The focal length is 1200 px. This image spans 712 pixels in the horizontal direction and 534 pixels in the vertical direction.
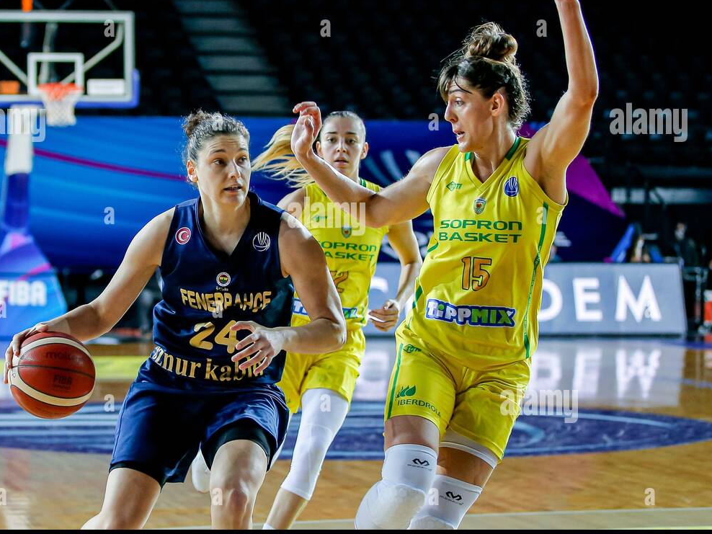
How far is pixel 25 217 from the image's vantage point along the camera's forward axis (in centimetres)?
1587

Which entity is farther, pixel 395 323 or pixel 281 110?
pixel 281 110

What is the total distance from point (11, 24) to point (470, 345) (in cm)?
1478

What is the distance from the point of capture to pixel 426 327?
414 cm

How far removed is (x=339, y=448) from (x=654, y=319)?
31.6 ft

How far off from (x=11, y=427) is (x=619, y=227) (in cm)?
1176

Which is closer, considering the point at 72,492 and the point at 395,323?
the point at 395,323

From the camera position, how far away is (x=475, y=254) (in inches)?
160

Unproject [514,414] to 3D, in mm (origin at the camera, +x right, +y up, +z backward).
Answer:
(533, -498, -4065)

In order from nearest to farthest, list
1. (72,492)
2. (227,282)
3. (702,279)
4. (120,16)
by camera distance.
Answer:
(227,282) → (72,492) → (120,16) → (702,279)

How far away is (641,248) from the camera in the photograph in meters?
17.6

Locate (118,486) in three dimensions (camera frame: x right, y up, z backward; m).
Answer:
(-0.72, -0.66, -3.62)

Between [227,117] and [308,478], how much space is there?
1.50 meters

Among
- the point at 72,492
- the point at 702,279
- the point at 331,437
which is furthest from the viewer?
the point at 702,279

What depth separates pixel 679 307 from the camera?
16687mm

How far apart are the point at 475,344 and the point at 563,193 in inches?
23.9

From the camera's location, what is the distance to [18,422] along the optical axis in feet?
29.1

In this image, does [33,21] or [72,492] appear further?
[33,21]

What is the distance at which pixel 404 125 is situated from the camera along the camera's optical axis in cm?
1770

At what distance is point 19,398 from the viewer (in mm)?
3912

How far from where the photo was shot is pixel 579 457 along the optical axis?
7.58 m

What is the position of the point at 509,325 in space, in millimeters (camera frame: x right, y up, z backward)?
(518, -197, -4056)
